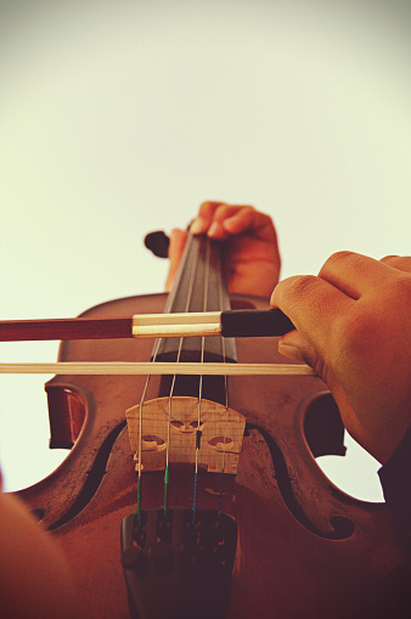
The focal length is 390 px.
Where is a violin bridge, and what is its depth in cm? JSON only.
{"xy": [186, 434], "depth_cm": 13.7}
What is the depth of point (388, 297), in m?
0.109
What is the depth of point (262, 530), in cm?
12.6
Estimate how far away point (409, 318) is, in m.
0.105
